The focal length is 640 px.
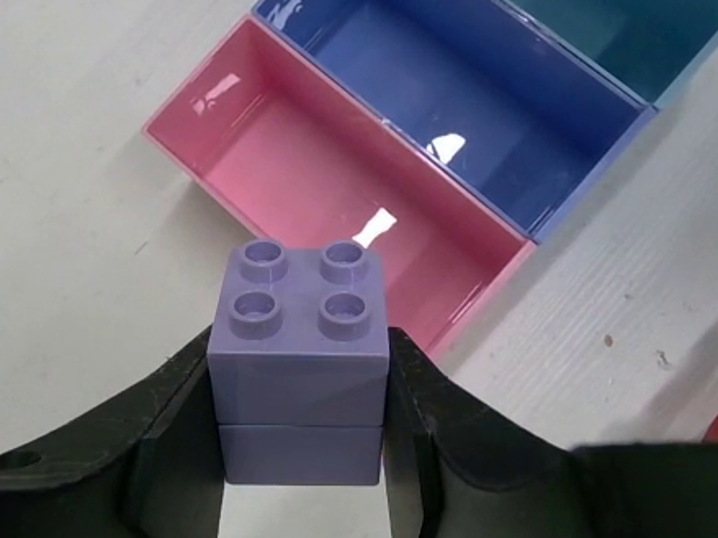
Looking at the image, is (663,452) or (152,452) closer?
(663,452)

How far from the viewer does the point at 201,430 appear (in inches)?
4.38

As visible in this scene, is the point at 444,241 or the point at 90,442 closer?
the point at 90,442

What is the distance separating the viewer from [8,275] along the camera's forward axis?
356 millimetres

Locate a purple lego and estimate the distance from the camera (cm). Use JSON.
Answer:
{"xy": [301, 334], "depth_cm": 11.3}

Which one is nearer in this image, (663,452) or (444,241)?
(663,452)

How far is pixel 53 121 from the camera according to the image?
1.205 ft

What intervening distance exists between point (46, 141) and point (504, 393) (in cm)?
29.4

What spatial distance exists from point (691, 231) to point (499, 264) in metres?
0.104

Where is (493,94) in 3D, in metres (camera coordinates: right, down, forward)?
(0.071, -0.093, 0.345)

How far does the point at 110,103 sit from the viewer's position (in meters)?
0.366

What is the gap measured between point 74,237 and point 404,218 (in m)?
0.187

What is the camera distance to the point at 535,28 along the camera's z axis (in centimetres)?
27.8

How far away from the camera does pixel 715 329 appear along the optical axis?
323mm

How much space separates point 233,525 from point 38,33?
12.13 inches

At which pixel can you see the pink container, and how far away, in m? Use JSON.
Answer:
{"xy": [341, 203], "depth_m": 0.343}

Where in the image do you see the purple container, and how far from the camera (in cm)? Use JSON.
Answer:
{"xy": [455, 80], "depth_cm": 34.8}

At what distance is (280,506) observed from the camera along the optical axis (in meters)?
0.327

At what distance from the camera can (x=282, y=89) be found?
348 millimetres

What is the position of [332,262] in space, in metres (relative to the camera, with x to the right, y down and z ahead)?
(-0.005, -0.001, 0.125)
